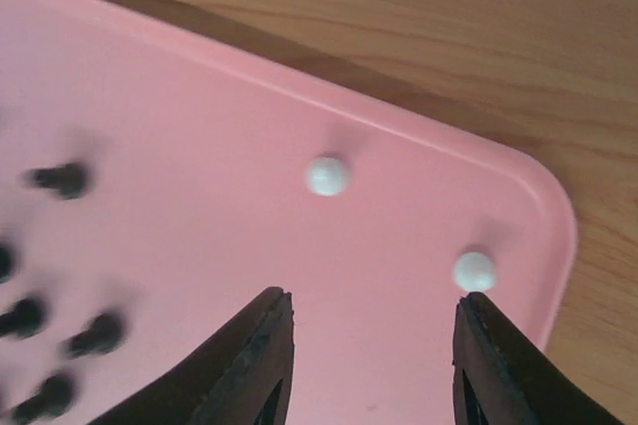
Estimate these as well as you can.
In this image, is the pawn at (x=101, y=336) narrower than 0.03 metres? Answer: yes
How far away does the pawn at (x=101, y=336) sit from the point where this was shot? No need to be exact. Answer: around 18 centimetres
